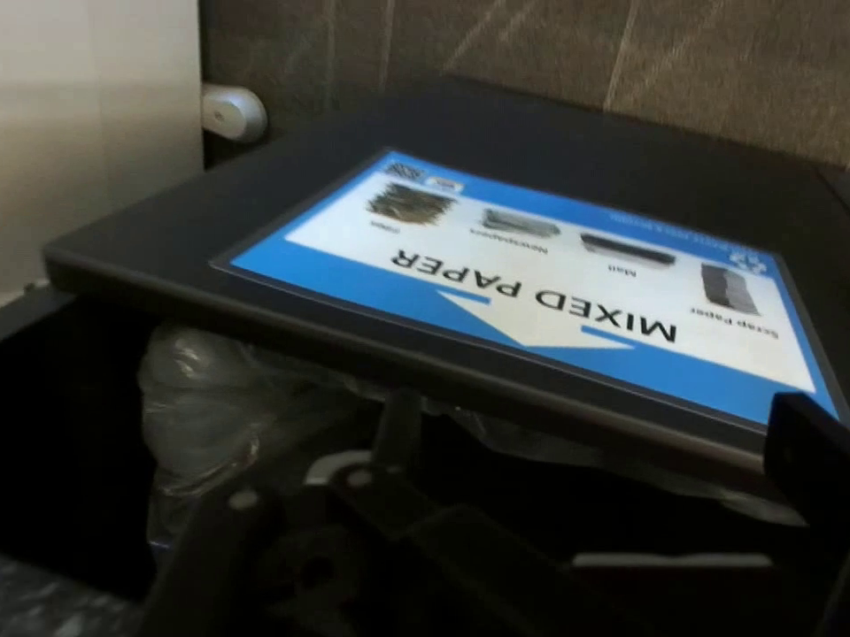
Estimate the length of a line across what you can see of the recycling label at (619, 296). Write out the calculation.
Physical size ≈ 28.1 cm
Edges: (307, 208), (812, 351)
Size in pixels = √((812 − 307)² + (351 − 208)²) = 525 px
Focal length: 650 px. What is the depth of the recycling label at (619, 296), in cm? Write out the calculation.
Distance = focal length × physical size ÷ size in pixels = 650 × 28.1 ÷ 525 = 34.8 cm
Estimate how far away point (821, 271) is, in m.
0.440
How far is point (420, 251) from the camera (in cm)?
34.8
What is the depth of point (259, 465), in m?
0.406
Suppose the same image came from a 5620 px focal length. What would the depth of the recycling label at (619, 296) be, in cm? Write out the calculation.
Distance = focal length × physical size ÷ size in pixels = 5620 × 28.1 ÷ 525 = 300.8 cm
